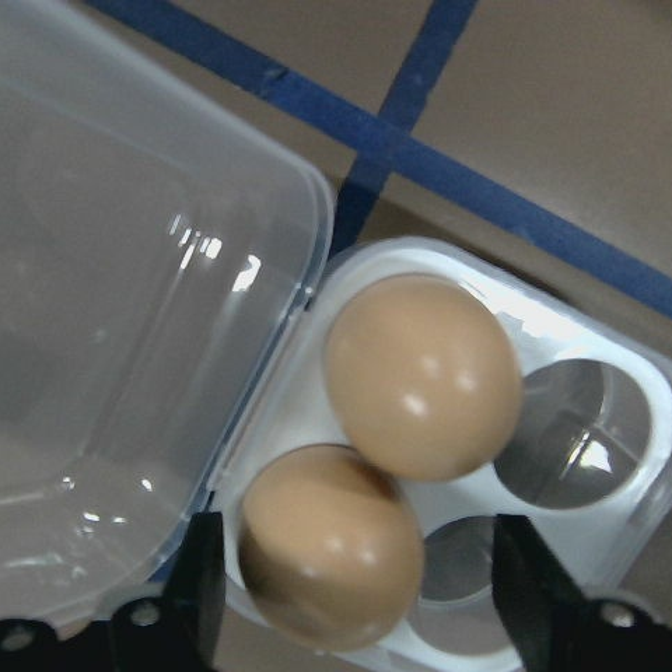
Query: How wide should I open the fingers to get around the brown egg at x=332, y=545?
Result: Roughly 4.3 cm.
